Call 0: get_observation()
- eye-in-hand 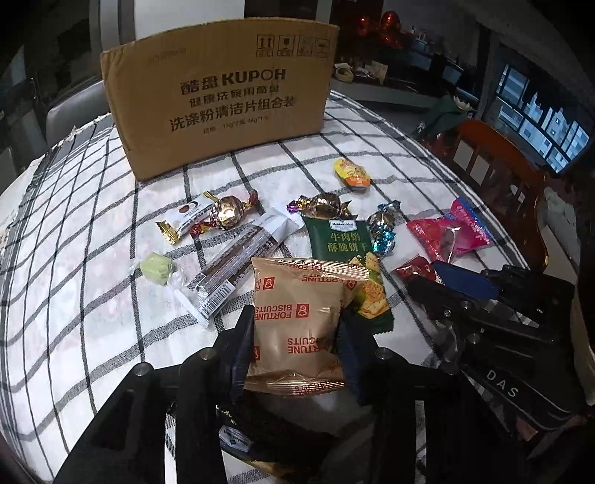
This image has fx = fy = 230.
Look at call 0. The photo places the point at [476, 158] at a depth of 383 millimeters.
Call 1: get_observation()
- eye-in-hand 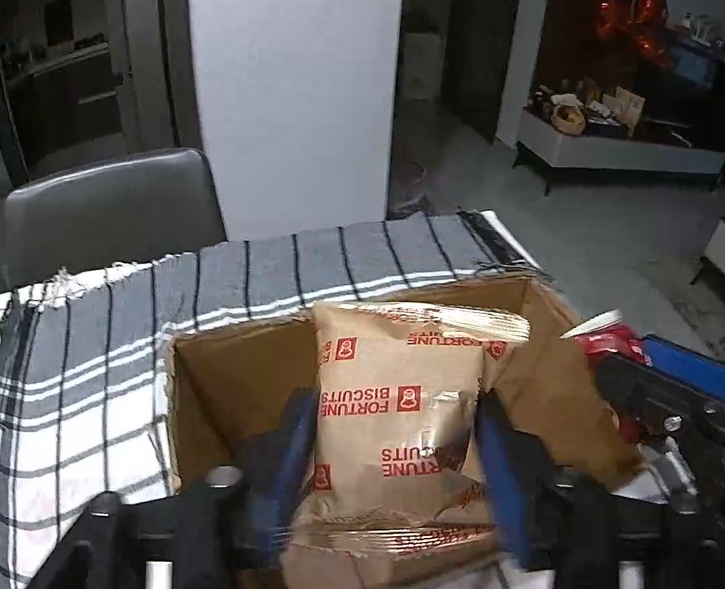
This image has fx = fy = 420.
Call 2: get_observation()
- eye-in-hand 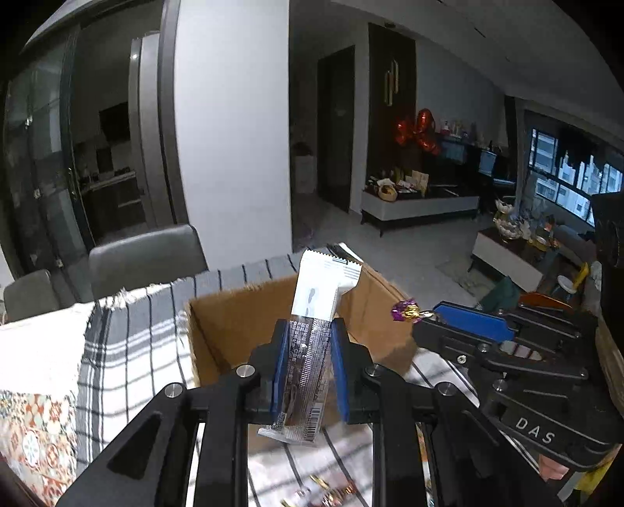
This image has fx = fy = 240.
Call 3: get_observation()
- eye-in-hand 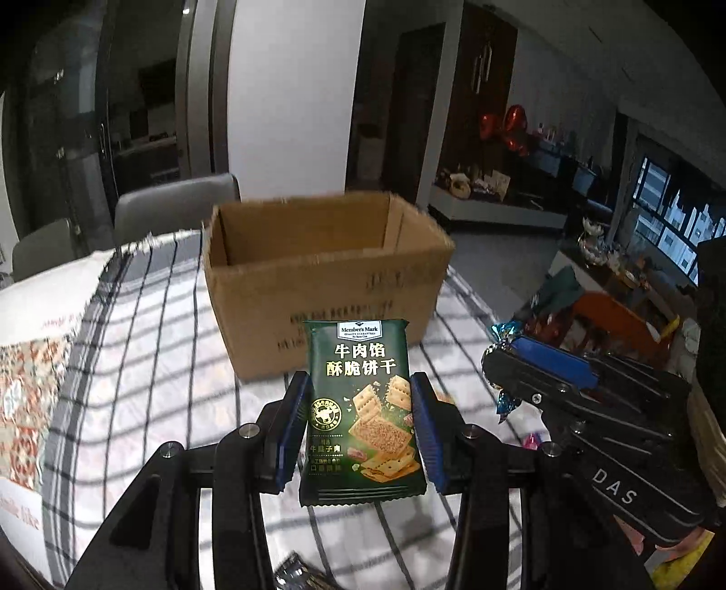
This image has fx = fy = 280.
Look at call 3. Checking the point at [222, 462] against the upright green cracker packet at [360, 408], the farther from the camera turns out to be the upright green cracker packet at [360, 408].
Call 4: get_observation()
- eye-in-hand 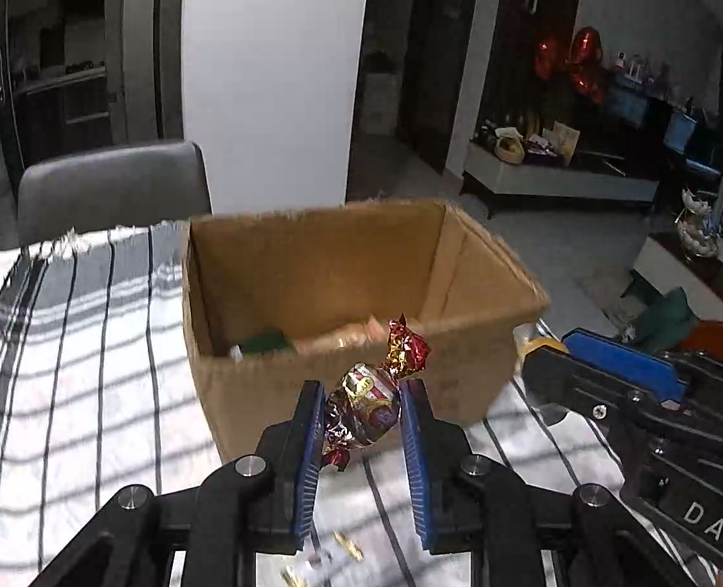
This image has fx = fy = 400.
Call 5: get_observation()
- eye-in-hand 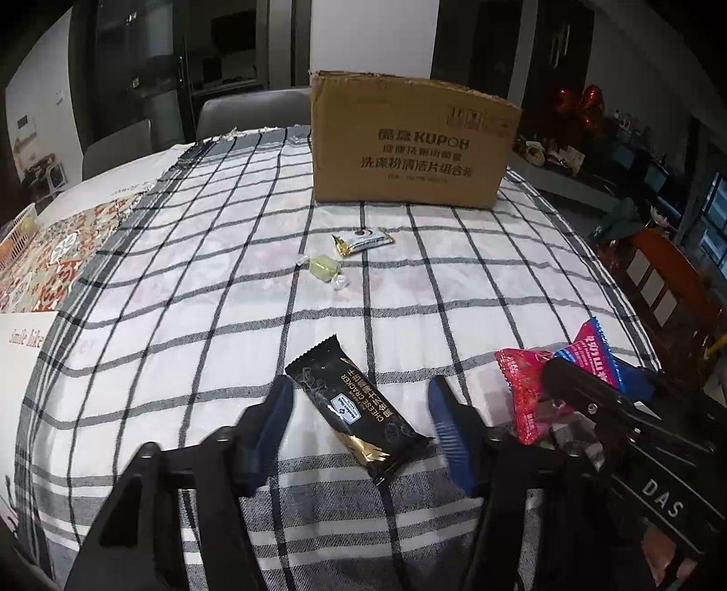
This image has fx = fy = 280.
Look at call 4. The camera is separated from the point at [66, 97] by 2165 millimeters.
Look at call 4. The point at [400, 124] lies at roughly 3343 millimeters from the camera.
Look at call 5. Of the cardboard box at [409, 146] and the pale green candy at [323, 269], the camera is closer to the pale green candy.
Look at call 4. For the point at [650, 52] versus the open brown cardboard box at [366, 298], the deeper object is the point at [650, 52].
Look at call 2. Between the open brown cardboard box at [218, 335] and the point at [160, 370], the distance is 163 millimeters.
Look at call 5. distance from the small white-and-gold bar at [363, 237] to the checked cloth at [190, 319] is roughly 169 millimeters
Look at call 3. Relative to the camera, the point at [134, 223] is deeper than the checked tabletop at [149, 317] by 169 millimeters.
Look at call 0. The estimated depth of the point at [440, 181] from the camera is 246 millimeters.
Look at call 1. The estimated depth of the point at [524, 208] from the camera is 1998 millimeters.
